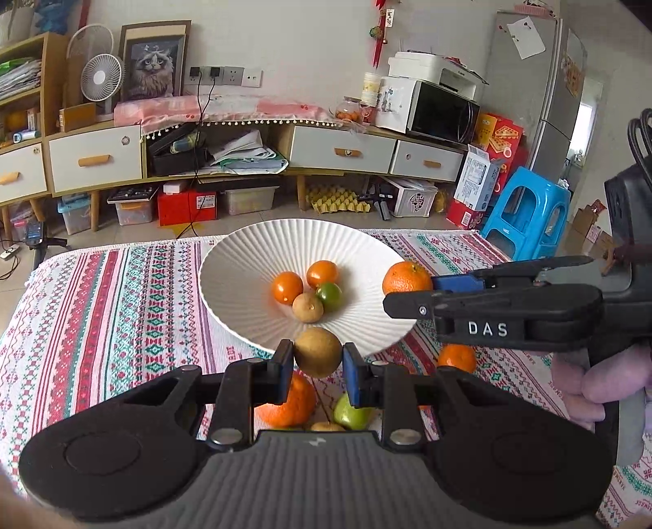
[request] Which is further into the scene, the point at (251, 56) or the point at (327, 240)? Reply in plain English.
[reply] The point at (251, 56), by depth.
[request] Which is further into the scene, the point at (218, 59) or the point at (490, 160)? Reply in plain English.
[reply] The point at (490, 160), by depth.
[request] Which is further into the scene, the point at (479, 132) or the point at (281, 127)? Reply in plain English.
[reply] The point at (479, 132), by depth.
